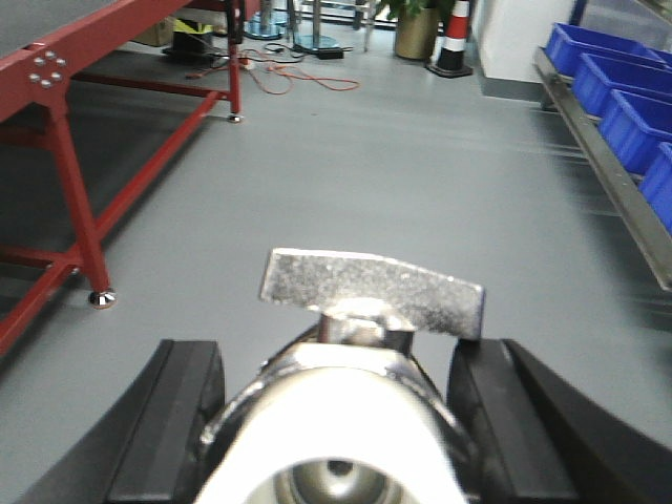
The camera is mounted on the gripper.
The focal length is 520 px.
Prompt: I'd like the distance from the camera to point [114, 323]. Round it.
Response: 1.5 m.

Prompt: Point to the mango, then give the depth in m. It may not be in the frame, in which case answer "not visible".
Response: not visible

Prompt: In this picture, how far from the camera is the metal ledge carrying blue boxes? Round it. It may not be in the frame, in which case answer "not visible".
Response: 1.9 m.

